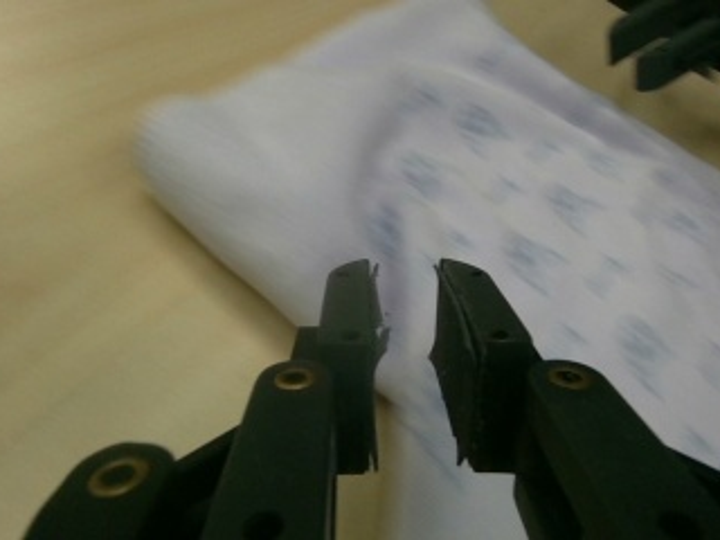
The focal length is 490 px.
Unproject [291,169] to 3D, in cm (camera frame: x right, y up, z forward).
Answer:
(-2.5, 3.7, 18.0)

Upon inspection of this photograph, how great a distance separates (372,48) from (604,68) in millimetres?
204

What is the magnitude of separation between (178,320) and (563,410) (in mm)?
117

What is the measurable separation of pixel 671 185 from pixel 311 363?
293mm

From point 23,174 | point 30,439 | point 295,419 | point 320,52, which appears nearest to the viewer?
point 295,419

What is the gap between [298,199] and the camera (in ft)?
0.56

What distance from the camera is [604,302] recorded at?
0.686 feet

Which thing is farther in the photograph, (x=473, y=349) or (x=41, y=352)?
(x=41, y=352)

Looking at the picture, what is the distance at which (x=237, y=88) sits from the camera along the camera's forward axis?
0.20 metres

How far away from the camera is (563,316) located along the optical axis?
19.7 centimetres

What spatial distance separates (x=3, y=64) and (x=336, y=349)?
0.615ft

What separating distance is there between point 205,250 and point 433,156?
0.12 metres

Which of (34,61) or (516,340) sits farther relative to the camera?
(34,61)

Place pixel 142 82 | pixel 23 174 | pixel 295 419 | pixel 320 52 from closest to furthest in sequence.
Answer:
pixel 295 419 < pixel 23 174 < pixel 142 82 < pixel 320 52

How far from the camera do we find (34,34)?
192 millimetres

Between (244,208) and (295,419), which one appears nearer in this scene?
(295,419)

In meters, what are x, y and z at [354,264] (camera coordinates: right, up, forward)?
(-0.001, 0.001, 0.111)

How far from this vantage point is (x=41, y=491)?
113mm

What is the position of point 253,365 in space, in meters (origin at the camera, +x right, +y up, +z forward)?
(-0.032, -0.029, 0.147)

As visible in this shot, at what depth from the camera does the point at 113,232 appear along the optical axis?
0.511 feet

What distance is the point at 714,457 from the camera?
183 millimetres

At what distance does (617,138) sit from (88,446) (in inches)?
12.14

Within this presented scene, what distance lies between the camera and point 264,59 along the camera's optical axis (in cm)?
23.2
